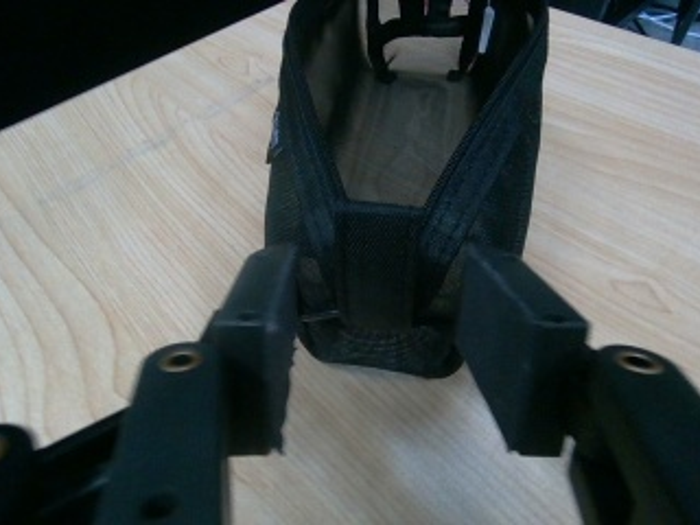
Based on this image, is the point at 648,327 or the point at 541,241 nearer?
the point at 648,327

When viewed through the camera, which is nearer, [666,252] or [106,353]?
[106,353]

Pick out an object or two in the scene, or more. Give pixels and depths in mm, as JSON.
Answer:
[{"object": "pouch", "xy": [394, 165], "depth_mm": 235}]

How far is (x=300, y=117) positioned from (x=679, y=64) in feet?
0.901

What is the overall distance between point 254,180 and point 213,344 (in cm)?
17.3

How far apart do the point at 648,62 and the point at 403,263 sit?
0.932 feet

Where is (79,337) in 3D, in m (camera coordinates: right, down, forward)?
(-0.105, 0.029, 0.180)

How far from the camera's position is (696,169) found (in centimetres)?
22.8

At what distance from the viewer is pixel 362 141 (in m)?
0.246

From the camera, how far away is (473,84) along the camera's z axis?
26.7 centimetres

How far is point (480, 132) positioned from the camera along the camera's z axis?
11.3cm

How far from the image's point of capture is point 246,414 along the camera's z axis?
0.075 meters

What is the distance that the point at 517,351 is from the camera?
0.078 metres

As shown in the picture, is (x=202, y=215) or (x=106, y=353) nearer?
(x=106, y=353)

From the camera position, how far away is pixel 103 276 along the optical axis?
0.199m

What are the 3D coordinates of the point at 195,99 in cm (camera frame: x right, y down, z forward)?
(-9.3, -9.8, 28.2)

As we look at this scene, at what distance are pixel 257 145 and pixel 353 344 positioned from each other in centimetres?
14.0

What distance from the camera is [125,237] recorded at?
0.698ft
